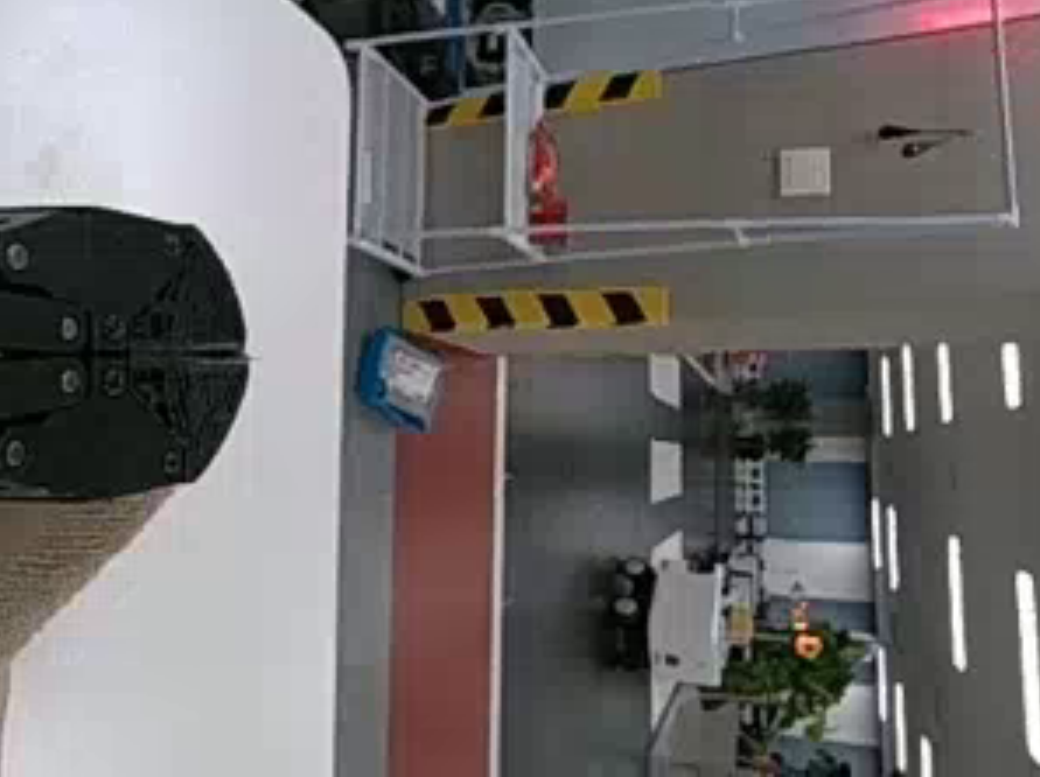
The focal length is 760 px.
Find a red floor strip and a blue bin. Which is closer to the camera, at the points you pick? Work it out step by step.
Red floor strip: pixel (439, 603), depth ≈ 250.6 cm
Blue bin: pixel (376, 369), depth ≈ 205.1 cm
Depths: 205.1 < 250.6
Closer to the camera: blue bin
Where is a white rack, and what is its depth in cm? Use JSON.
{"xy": [516, 127], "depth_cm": 190.5}
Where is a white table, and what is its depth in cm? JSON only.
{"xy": [232, 638], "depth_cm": 42.8}
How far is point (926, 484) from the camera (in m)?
8.542
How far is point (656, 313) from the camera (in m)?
2.048
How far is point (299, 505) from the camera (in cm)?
48.7
